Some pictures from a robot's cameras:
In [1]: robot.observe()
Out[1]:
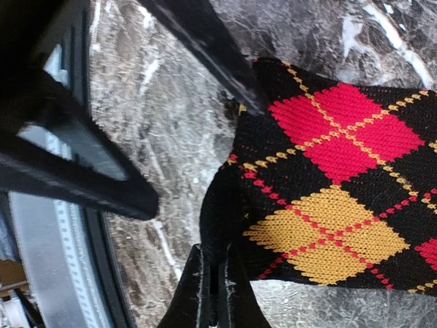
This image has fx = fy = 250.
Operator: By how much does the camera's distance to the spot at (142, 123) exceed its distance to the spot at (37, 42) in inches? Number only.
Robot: 3.8
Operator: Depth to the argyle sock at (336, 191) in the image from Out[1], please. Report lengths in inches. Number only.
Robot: 3.1
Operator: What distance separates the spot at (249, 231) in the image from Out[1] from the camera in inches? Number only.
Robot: 3.4
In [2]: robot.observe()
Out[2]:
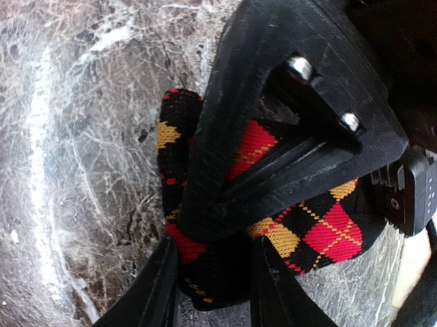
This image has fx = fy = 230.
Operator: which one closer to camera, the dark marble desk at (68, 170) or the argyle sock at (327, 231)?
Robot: dark marble desk
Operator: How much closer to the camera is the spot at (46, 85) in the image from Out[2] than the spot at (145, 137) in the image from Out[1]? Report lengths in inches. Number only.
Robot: 3.5
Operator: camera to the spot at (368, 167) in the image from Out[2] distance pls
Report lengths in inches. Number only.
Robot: 2.4
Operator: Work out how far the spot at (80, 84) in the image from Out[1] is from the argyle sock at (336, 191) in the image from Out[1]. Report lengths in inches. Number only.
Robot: 9.5
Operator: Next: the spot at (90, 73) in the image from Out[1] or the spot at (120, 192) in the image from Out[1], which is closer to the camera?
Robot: spot at (120, 192) in the image from Out[1]
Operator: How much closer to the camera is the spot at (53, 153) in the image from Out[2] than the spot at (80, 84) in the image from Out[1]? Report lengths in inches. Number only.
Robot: 5.6
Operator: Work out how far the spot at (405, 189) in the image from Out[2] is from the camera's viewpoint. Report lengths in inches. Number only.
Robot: 3.3
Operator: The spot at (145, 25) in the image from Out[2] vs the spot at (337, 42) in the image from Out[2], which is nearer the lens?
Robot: spot at (337, 42) in the image from Out[2]
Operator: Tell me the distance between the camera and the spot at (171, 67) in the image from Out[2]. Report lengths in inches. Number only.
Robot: 3.7
